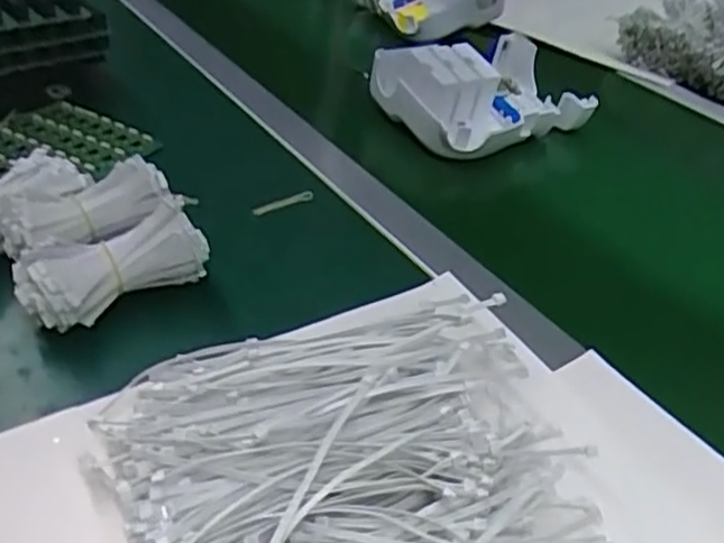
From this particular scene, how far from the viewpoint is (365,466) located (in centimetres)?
33.4

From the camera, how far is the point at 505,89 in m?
0.701

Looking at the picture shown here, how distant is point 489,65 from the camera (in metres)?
0.717

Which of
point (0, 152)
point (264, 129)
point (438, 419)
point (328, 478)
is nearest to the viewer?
point (328, 478)

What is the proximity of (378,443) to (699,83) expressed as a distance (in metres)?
0.646

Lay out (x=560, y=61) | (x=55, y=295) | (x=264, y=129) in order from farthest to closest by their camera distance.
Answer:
(x=560, y=61), (x=264, y=129), (x=55, y=295)

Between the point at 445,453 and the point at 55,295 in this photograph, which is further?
the point at 55,295

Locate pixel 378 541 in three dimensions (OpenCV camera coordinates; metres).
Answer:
(0.007, 0.117, 0.312)

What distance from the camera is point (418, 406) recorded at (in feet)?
1.199

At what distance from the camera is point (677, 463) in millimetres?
372

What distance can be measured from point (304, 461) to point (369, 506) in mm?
37

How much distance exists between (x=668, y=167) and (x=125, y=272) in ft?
2.661

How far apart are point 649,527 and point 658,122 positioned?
2.287ft

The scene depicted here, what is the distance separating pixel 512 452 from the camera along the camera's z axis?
364 mm

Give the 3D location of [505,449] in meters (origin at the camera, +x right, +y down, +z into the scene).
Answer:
(0.073, 0.090, 0.362)

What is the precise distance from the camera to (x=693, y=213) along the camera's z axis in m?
1.067

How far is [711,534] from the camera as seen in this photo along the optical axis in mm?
343

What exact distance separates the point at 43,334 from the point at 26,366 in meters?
0.023

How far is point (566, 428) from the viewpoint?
400mm

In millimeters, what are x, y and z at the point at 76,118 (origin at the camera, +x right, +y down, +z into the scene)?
(-242, -131, 626)

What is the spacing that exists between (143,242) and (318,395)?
6.19 inches

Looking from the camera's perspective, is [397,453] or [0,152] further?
[0,152]

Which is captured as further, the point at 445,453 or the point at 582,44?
the point at 582,44
